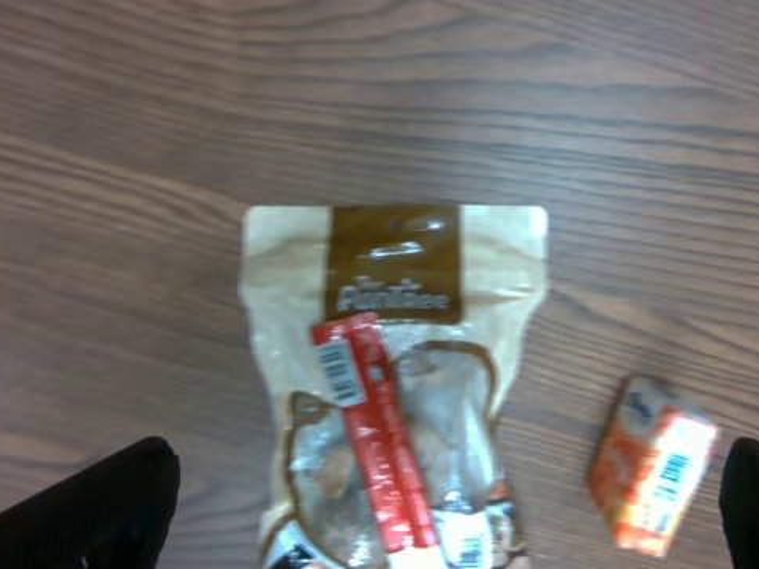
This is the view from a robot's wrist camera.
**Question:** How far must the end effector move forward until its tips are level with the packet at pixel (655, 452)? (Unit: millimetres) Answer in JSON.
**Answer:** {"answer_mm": 113}

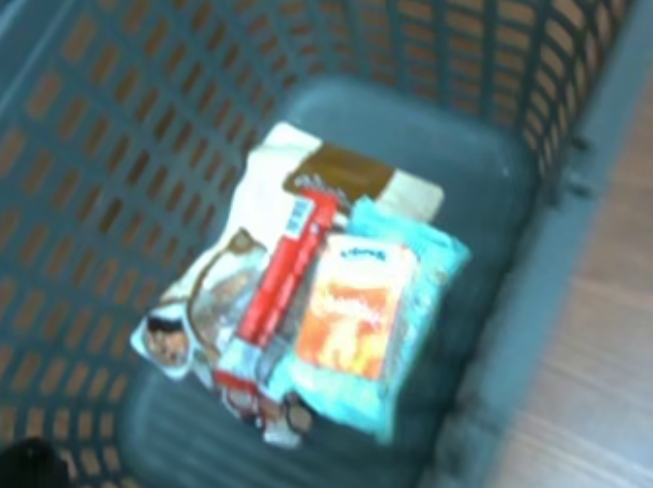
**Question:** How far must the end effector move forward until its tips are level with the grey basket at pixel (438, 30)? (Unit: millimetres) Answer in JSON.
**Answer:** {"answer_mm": 379}

